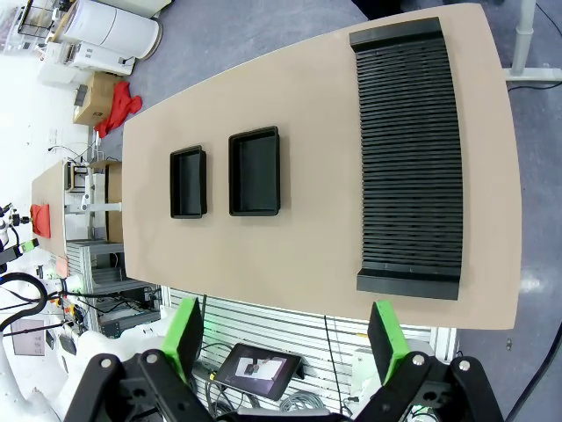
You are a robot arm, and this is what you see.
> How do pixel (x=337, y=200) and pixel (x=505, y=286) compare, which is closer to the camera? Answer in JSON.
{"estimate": "pixel (x=505, y=286)"}
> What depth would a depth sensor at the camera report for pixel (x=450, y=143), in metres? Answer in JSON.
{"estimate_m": 0.455}
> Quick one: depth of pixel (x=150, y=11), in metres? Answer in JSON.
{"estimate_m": 2.308}
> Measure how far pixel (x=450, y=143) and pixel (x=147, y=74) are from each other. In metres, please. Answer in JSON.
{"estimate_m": 2.825}
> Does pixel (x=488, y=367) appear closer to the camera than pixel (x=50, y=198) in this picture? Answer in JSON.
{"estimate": true}
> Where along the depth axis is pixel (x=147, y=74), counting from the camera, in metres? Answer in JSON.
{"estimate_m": 2.510}
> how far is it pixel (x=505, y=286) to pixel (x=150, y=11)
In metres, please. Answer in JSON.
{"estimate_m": 3.204}
